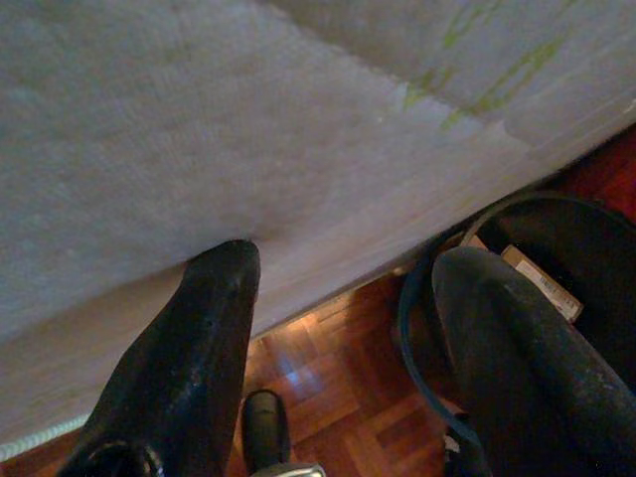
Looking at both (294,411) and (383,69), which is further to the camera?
(294,411)

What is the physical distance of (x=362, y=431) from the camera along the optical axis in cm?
60.8

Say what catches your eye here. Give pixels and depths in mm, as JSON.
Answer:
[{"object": "parquet floor", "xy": [328, 367], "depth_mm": 621}]

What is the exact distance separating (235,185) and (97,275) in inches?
1.35

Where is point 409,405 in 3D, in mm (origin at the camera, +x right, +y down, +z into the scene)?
(140, 256, 625)

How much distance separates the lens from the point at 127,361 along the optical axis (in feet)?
0.208

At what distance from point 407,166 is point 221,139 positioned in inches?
2.32

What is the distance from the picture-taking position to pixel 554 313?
0.068m

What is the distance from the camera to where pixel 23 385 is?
0.130 m

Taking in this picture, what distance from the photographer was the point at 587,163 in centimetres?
44.3

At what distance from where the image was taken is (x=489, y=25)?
0.199ft

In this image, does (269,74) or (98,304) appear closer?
(269,74)

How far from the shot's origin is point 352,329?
638mm

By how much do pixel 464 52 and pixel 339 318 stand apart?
1.950 feet

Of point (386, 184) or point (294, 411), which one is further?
point (294, 411)

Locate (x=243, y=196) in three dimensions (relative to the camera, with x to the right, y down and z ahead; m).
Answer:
(-0.014, -0.008, 0.075)

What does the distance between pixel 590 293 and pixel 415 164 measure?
0.495 metres

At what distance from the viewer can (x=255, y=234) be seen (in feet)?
0.325
